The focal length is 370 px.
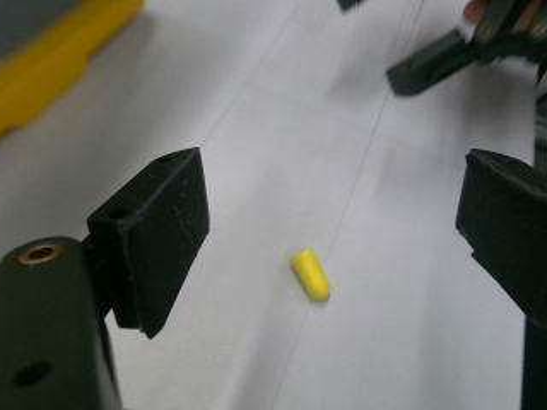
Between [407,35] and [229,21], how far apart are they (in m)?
0.143

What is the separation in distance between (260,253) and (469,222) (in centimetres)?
11.1

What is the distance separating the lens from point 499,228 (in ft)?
0.293

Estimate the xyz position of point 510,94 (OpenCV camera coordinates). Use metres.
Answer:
(0.181, -0.085, 0.267)

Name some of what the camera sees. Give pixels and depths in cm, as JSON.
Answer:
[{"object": "small yellow earplug", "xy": [311, 275], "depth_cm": 17.8}]

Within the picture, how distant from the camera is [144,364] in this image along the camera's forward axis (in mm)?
164

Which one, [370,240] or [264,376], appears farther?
[370,240]

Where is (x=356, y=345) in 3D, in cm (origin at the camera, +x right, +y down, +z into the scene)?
(3.9, 6.7, 17.2)

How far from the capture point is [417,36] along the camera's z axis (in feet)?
0.966

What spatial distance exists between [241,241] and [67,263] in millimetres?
125

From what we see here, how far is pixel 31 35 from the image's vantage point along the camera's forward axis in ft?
0.708

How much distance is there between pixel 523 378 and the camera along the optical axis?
20.0 centimetres

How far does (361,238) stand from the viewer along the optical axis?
0.201 metres

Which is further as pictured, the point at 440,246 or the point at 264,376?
the point at 440,246

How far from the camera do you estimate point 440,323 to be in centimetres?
17.9

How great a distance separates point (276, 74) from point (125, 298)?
0.692 ft

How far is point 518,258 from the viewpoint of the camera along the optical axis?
83 mm

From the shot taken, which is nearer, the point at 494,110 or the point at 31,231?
the point at 31,231
